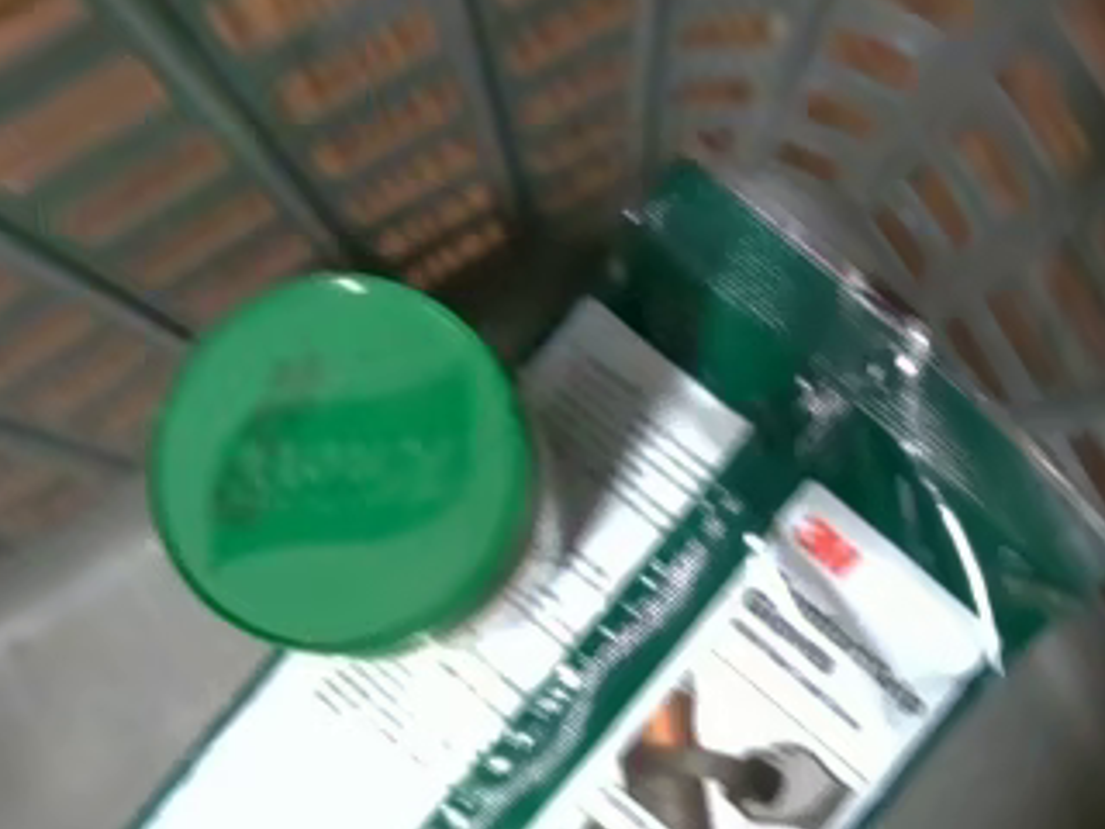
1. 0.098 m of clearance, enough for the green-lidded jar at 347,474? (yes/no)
Yes.
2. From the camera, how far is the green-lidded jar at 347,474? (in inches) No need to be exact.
8 in.
